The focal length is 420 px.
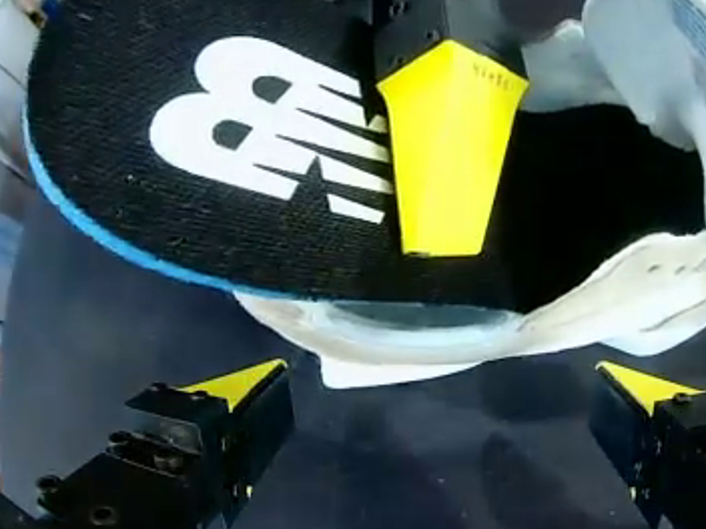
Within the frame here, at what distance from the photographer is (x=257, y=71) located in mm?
64

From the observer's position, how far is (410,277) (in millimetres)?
79

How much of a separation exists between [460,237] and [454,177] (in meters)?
0.012

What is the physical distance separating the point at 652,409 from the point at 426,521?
0.146 meters

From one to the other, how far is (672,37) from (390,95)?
0.066 meters

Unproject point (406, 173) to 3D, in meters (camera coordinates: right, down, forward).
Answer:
(0.010, -0.017, 0.076)

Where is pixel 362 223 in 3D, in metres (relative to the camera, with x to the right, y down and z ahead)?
(0.002, -0.007, 0.074)

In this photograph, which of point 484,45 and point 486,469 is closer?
point 484,45

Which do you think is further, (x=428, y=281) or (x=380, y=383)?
(x=380, y=383)

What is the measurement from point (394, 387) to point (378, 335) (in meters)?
0.091

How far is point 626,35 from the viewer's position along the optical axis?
0.075m

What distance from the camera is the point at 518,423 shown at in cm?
17.8

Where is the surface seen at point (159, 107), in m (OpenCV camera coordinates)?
(-0.028, -0.020, 0.052)

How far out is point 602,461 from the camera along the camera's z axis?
0.537ft

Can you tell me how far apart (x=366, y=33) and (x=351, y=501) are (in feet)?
0.638

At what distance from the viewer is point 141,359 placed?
223 millimetres

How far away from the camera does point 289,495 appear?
0.190 meters

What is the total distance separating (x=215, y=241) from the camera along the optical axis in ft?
0.186

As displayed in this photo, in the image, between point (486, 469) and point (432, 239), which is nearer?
point (432, 239)

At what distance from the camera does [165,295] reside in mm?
231

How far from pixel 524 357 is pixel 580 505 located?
84 millimetres
